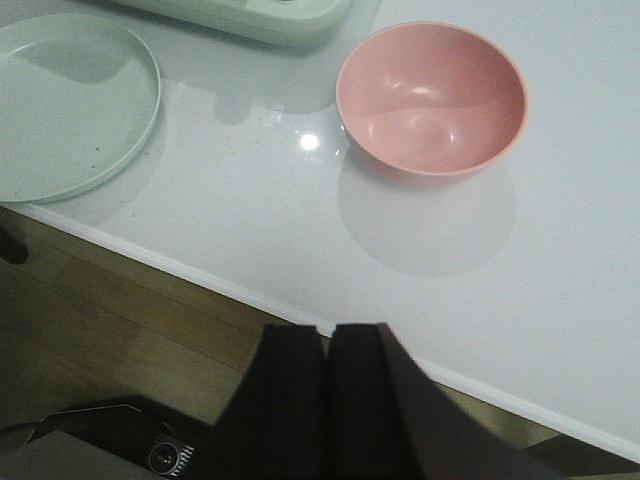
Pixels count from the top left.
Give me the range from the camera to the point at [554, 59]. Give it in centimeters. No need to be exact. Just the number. 44
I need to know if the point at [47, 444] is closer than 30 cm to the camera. No
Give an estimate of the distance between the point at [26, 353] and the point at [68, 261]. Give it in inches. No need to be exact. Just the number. 9
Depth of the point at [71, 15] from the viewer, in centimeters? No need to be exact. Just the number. 43
